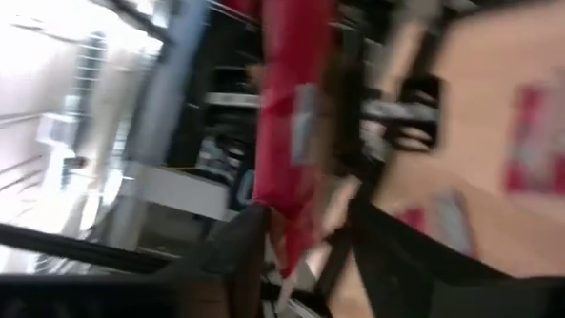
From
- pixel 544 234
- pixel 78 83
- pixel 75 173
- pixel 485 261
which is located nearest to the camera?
pixel 544 234

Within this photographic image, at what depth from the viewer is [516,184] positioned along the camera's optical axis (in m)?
0.417

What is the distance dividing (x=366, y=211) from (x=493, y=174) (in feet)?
1.542

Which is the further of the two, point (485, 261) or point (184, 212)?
point (184, 212)

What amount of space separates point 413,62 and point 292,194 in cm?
72.7

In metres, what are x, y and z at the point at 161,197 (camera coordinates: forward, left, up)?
(5.161, 2.041, -0.650)

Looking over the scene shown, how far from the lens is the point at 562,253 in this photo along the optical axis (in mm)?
355

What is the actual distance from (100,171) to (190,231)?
1.750 m

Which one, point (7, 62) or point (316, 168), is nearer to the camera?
point (316, 168)

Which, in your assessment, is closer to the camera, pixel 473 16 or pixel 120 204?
pixel 473 16

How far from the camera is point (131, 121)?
4670 mm

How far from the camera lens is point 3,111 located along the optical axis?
274.9 centimetres

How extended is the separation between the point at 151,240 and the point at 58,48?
334.9cm

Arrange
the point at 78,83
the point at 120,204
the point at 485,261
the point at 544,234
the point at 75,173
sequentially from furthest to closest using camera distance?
the point at 120,204
the point at 75,173
the point at 78,83
the point at 485,261
the point at 544,234

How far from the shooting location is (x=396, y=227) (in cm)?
8.2

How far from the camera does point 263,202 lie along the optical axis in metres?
0.105

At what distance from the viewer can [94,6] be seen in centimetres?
335.6

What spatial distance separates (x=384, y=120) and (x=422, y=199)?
41.6cm

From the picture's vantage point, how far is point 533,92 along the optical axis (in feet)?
1.437

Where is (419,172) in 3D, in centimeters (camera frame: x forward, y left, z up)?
(61.5, -27.1, -2.7)

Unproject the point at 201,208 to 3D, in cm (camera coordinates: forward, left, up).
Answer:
(526.4, 138.8, -84.0)

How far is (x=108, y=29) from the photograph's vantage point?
363.6cm

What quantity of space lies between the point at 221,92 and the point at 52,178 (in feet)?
14.242
